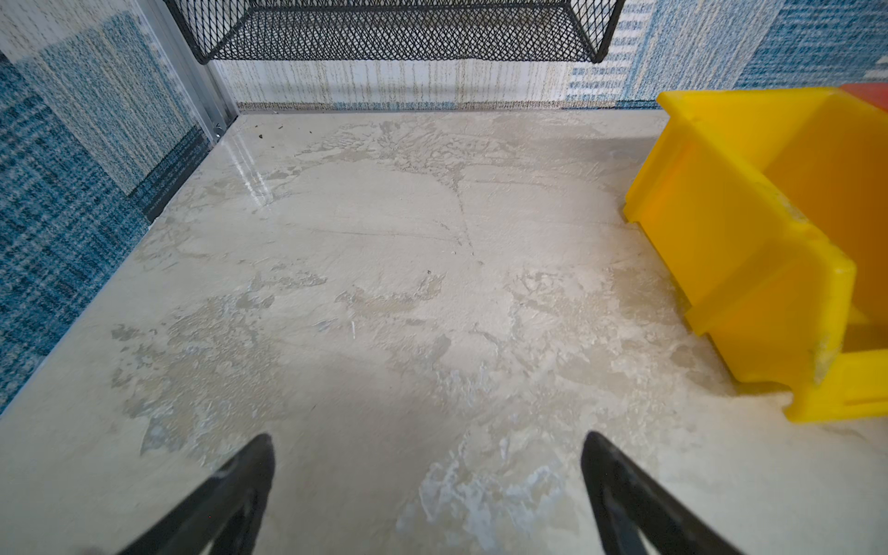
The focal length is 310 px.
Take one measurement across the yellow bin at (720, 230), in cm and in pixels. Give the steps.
True size ≈ 17.8 cm
Edge pixels: (755, 90), (755, 392)
Size in pixels = 392 - 90 = 302 px
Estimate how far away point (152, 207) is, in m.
0.334
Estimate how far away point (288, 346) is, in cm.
19.1
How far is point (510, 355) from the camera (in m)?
0.184
